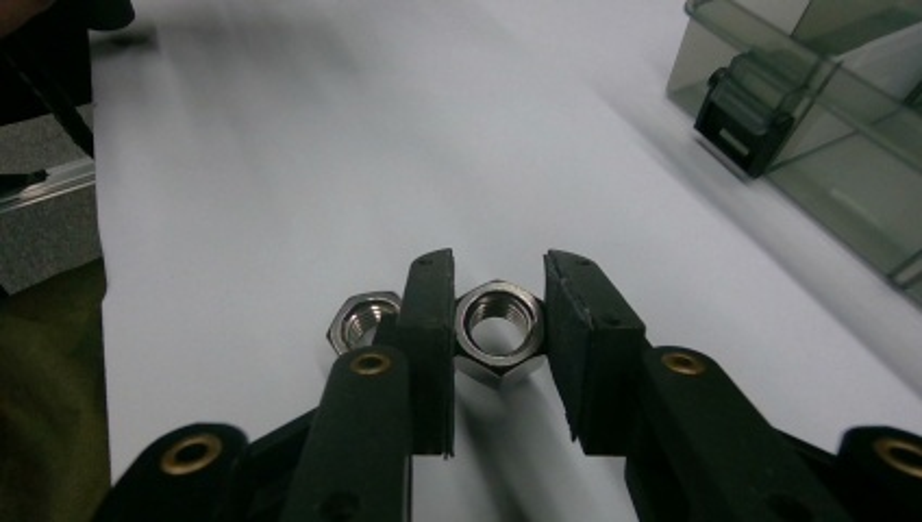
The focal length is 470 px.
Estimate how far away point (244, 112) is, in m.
0.185
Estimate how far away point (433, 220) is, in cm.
15.0
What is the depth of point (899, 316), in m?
0.125
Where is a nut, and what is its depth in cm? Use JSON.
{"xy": [366, 307], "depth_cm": 10.6}
